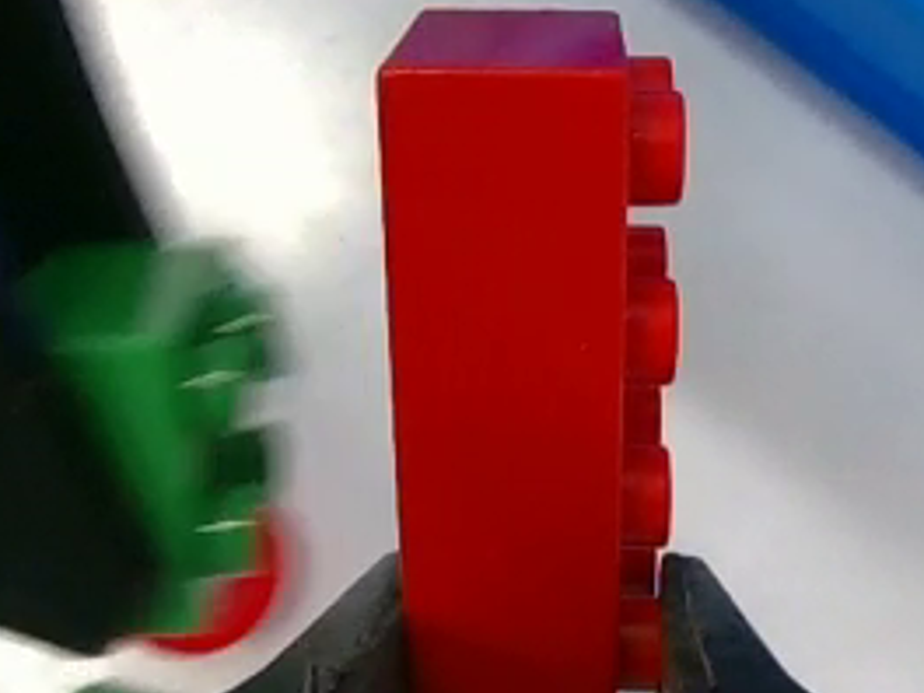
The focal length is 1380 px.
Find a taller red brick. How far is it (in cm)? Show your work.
Position in the image: (505, 288)
Endpoints: (393, 383), (670, 383)
Span in pixels = 670 - 393 = 277 px
Physical span: about 2.4 cm
Distance from the camera = focal length * physical span / span in pixels = 1380 * 2.4 / 277 = 12.0 cm
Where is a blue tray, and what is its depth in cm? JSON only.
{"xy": [922, 134], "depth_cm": 37.6}
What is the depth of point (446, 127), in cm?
10.5
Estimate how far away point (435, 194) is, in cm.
10.7
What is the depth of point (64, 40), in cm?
14.5
